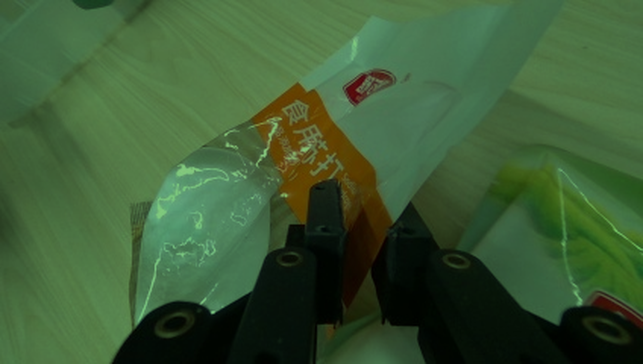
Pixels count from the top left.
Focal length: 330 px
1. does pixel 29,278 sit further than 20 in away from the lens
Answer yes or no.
No.
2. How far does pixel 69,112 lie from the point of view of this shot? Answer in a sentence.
The photo places pixel 69,112 at a depth of 10.4 in.
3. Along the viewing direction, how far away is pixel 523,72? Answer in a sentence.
Pixel 523,72 lies at roughly 6.6 in from the camera.
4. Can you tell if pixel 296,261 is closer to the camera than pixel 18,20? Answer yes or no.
Yes.
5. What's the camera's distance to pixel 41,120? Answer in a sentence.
The camera sees pixel 41,120 at a depth of 10.6 in.
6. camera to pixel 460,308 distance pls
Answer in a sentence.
The distance between the camera and pixel 460,308 comes out to 2.1 in.
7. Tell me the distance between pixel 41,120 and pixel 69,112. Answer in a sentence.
distance from pixel 41,120 to pixel 69,112 is roughly 1.1 in
